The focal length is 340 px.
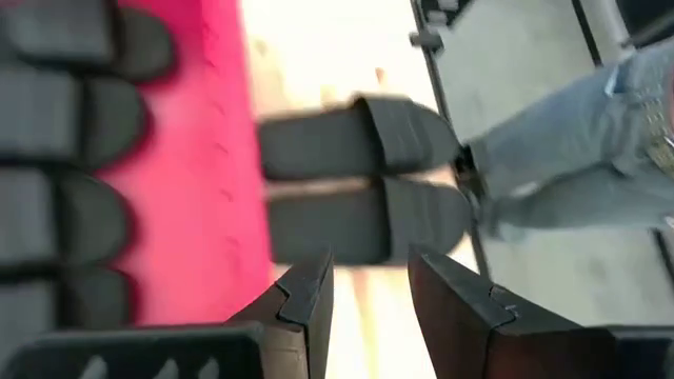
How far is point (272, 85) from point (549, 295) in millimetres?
1456

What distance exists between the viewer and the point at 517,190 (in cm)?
101.2

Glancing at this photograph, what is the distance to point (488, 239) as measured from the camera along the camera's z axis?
4.138 ft

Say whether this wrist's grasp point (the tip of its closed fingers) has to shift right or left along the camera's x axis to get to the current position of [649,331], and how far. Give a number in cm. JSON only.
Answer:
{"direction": "right", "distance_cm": 2.3}

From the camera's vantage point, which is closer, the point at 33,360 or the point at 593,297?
the point at 33,360

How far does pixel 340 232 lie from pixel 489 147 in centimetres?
76.2

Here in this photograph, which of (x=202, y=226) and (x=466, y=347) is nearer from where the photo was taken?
(x=466, y=347)

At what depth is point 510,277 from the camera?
1382 millimetres

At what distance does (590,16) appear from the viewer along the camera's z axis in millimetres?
2003

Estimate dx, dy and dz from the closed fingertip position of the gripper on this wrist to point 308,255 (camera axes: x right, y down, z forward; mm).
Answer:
(-48, 54, 291)

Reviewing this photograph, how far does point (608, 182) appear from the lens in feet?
2.33

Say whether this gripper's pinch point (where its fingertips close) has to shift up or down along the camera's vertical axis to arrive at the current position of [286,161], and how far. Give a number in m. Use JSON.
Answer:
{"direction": "up", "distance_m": 0.058}

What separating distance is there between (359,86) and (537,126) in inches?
21.85

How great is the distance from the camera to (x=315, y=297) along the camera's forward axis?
0.226ft

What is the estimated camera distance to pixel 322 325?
79 millimetres

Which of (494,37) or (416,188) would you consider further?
(494,37)

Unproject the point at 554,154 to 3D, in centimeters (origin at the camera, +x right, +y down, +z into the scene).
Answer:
(50.6, -9.2, 79.8)

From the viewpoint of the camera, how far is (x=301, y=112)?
1.562 ft

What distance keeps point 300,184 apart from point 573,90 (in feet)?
2.28

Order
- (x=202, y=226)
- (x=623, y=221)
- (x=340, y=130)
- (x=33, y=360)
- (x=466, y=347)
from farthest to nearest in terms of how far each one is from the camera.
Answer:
(x=623, y=221) > (x=340, y=130) > (x=202, y=226) > (x=466, y=347) > (x=33, y=360)

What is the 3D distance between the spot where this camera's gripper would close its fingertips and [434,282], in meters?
0.03

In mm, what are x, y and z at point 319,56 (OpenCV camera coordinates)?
(-30, -205, 510)

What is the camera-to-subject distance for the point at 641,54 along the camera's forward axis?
2.118 feet

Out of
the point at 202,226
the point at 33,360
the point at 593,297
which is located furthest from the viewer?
the point at 593,297

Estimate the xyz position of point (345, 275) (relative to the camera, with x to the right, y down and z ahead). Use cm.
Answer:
(0.7, 10.2, 42.6)

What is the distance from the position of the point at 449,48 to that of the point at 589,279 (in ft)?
4.06

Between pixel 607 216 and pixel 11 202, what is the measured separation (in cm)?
99.8
